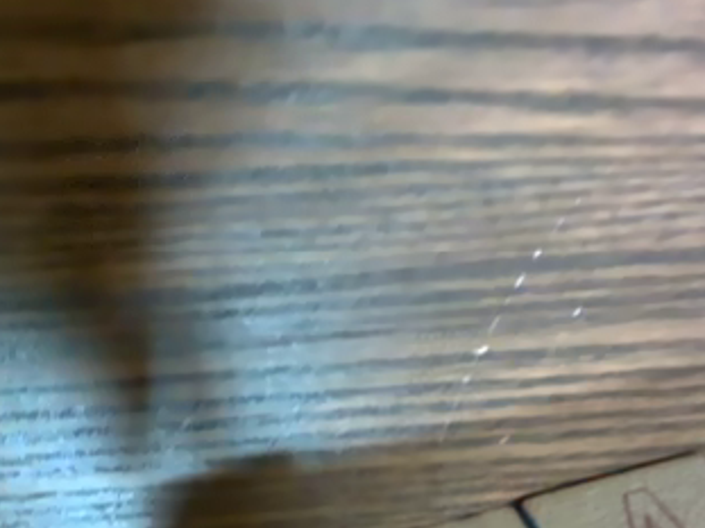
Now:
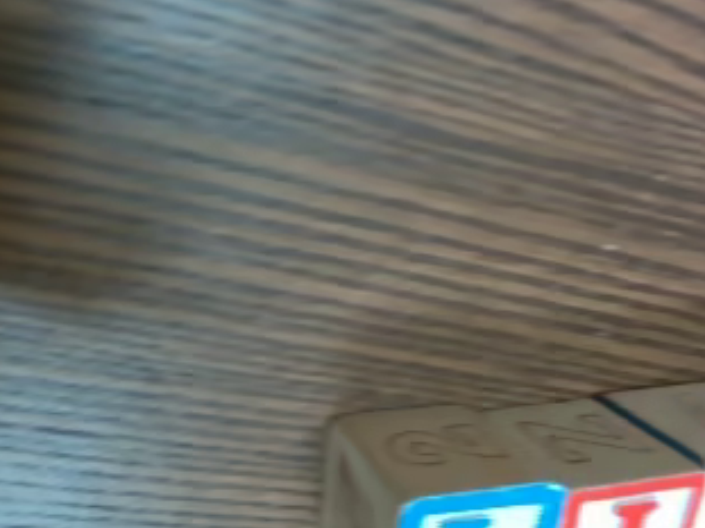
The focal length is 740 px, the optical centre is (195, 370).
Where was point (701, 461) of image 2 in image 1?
out of view
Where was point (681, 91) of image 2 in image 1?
[539, 140]
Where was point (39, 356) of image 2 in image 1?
out of view
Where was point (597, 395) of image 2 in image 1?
[518, 503]
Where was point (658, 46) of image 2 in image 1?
[479, 92]
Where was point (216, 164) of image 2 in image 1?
out of view
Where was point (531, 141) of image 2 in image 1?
[311, 265]
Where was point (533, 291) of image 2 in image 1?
[382, 420]
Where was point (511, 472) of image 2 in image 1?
out of view
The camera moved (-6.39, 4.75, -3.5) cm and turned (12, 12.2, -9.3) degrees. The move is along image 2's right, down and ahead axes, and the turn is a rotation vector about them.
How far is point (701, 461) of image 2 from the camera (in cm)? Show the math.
Match in image 1: out of view, so can't triangulate
Estimated depth: about 13.0 cm
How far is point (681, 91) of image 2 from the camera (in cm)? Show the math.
Match in image 1: (539, 140)
Lens distortion: small
Corrected for the turn = (539, 140) rotated by (-12, -12.2, 9.3) degrees = (371, 352)
Parallax in x = 371 - 681 = -310 px
Pixels from centre = 371 - 195 = 176 px
Depth = (focal length * move right - pixels from centre * move ahead) / parallax = (740 * (-6.39) - 176 * (-3.5)) / (-310) = (-4728.6 - (-616)) / (-310) = -4112.6 / (-310) = 13.3 cm
